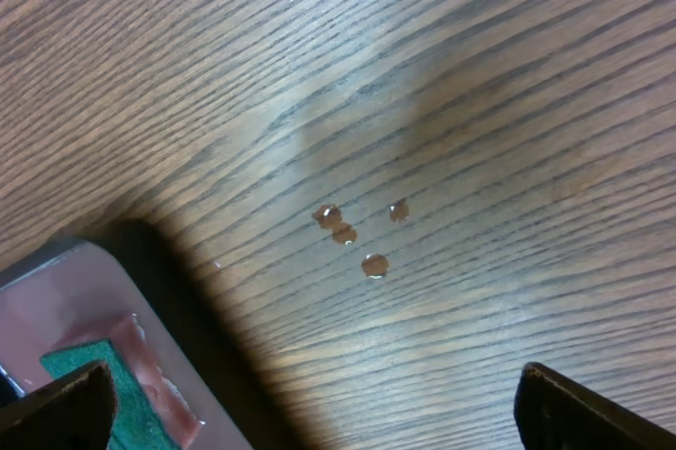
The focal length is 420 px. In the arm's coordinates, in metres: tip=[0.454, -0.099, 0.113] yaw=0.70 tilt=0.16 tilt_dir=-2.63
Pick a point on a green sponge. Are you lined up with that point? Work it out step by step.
Green sponge: pixel (141, 444)
Where the gripper would land: (354, 209)
Error right in the picture: about -0.119 m
Error up in the picture: about -0.148 m
Picture right, in the arm's axes = (cos(yaw), sin(yaw)) = (cos(0.70), sin(0.70)) = (0.765, 0.644)
Picture up, in the arm's axes = (-sin(yaw), cos(yaw)) = (-0.644, 0.765)
Move = error right * picture right + error up * picture up = -0.119 * (0.765, 0.644) + (-0.148) * (-0.644, 0.765) = (0.004, -0.190) m
Target = tip + move = (0.454, -0.099) + (0.004, -0.190) = (0.458, -0.289) m
Distance to move = sqrt(0.004^2 + (-0.190)^2) = 0.190 m
Lined up (within 0.02 m)? 0.190 >= 0.02, so no
